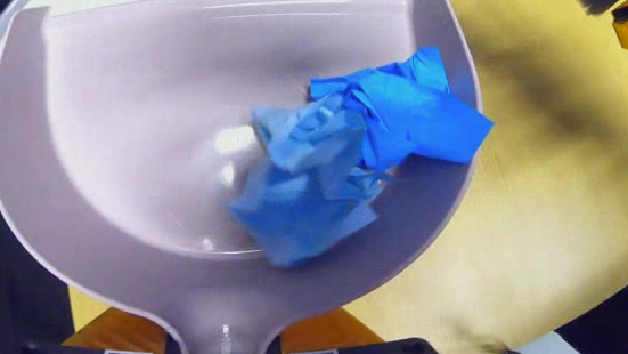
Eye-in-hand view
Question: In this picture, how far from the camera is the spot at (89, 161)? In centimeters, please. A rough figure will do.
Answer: 13 centimeters

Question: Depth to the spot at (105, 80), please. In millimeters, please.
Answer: 126 millimeters

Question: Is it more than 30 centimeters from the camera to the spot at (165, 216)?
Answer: no

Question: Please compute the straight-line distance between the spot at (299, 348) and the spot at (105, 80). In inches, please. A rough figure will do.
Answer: 5 inches

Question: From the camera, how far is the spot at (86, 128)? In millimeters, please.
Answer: 126 millimeters

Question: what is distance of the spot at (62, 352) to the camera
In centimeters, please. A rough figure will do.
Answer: 6 centimeters

